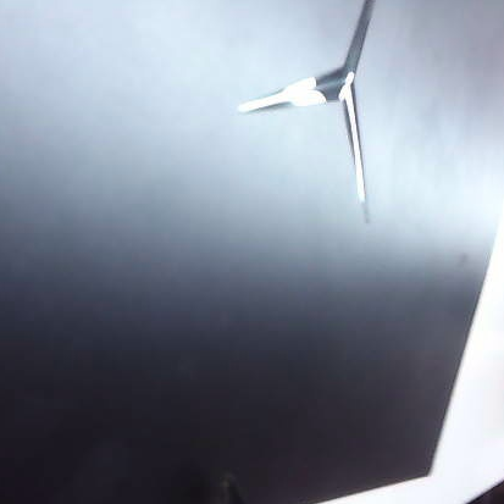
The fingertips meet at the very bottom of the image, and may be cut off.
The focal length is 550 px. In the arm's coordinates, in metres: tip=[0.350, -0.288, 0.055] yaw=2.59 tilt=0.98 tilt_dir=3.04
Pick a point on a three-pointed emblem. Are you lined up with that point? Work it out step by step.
Three-pointed emblem: at (337, 89)
Where the gripper would land if it went straight down: (146, 495)
Offset right in the image ≈ 0.050 m
Offset up in the image ≈ 0.074 m
Image right, in the arm's axes = (cos(yaw), sin(yaw)) = (cos(2.59), sin(2.59)) = (-0.852, 0.524)
Image up, in the arm's axes = (-sin(yaw), cos(yaw)) = (-0.524, -0.852)
Move = offset right × image right + offset up × image up = 0.050 × (-0.852, 0.524) + 0.074 × (-0.524, -0.852) = (-0.081, -0.037) m
Goal = tip + move = (0.350, -0.288) + (-0.081, -0.037) = (0.269, -0.325) m
Length of the move = √((-0.081)² + (-0.037)²) = 0.089 m
Lined up (within 0.02 m)? 0.089 ≥ 0.02, so no
